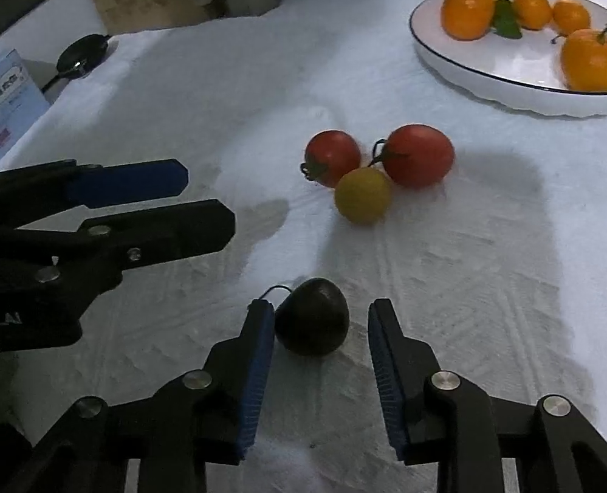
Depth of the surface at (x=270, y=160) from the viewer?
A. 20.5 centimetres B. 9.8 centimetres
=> A. 20.5 centimetres
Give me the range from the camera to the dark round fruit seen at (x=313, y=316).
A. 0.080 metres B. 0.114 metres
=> B. 0.114 metres
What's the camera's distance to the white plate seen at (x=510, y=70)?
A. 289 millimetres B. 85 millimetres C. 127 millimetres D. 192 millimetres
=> D. 192 millimetres
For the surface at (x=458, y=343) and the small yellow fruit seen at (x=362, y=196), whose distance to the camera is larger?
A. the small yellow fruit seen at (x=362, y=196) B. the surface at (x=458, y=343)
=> A. the small yellow fruit seen at (x=362, y=196)
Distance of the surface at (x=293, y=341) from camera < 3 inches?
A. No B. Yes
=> A. No
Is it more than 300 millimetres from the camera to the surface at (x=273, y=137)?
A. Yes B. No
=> B. No
